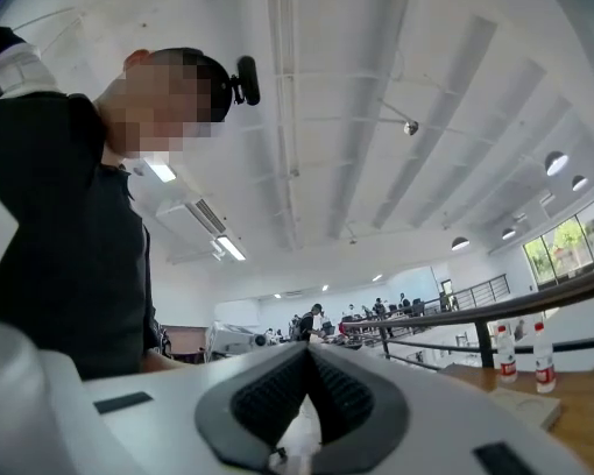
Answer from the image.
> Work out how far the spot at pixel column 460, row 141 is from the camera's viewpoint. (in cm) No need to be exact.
253cm
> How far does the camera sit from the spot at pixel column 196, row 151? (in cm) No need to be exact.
225cm
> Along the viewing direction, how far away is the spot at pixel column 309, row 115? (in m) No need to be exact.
2.22m
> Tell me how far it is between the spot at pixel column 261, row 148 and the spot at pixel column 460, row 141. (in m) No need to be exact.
3.84m
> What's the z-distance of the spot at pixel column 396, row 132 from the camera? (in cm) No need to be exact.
256cm
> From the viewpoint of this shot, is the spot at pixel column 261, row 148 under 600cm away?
yes
